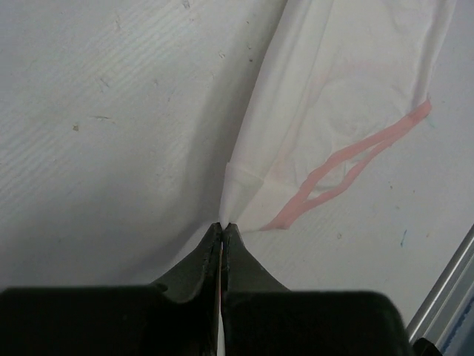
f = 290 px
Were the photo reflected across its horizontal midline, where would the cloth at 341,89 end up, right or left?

right

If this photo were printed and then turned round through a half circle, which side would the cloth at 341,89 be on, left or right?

left

